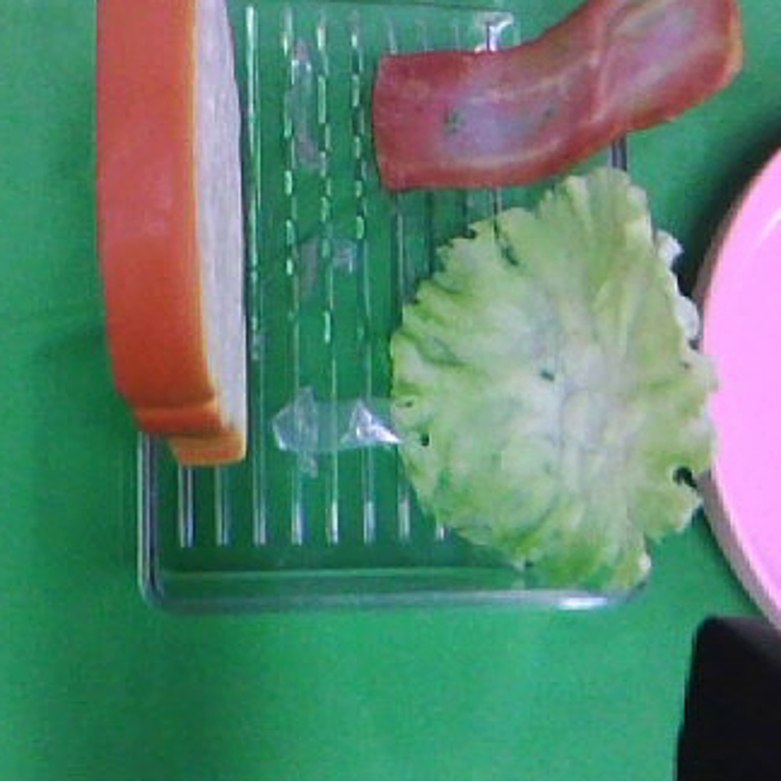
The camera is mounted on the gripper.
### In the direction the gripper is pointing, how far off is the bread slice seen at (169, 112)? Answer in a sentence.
The forward distance from the fingertips along the gripper's axis to the bread slice seen at (169, 112) is 11.8 cm.

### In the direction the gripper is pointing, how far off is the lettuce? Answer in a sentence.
The forward distance from the fingertips along the gripper's axis to the lettuce is 23.0 cm.

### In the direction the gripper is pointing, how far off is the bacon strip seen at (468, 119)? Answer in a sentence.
The forward distance from the fingertips along the gripper's axis to the bacon strip is 27.4 cm.

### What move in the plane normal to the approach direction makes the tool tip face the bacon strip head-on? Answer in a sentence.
In the plane perpendicular to the gripper's axis, the tool must move to align with the bacon strip by 7.6 cm right and 2.2 cm up.

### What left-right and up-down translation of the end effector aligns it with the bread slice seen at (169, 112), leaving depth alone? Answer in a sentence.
The planar move that aligns the end effector with the bread slice seen at (169, 112) is 1.0 cm left and 4.4 cm up.

